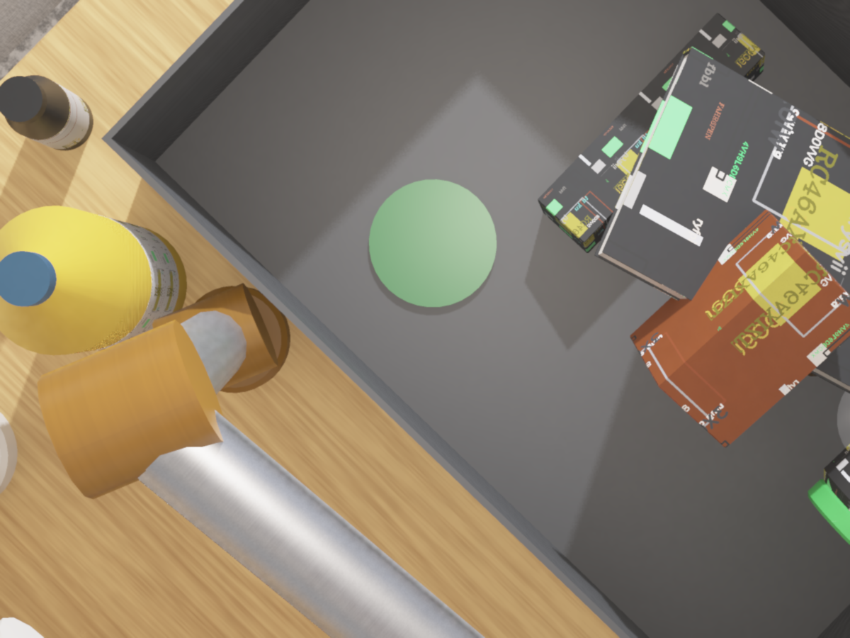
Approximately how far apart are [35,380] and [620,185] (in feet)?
1.470

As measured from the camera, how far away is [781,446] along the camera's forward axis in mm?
1179

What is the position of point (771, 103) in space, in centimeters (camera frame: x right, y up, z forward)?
(22.7, 14.1, 105.7)

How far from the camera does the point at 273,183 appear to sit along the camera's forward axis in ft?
3.859

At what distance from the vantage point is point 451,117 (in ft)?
3.859

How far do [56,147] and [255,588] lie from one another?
0.351 metres

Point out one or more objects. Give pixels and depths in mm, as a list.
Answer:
- bottle [83, 281]: 911 mm
- coaster [433, 243]: 1173 mm

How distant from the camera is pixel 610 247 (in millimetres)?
1013

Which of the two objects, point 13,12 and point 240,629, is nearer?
point 240,629

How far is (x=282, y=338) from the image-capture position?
1.147m

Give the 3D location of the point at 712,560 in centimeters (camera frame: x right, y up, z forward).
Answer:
(21.1, -17.7, 118.0)

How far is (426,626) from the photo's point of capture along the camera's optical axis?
0.718m

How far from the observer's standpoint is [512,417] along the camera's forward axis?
3.867ft

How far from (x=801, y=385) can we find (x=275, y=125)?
42.9 cm

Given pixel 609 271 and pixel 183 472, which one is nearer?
pixel 183 472

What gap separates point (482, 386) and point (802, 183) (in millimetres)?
276

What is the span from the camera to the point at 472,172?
3.860 ft
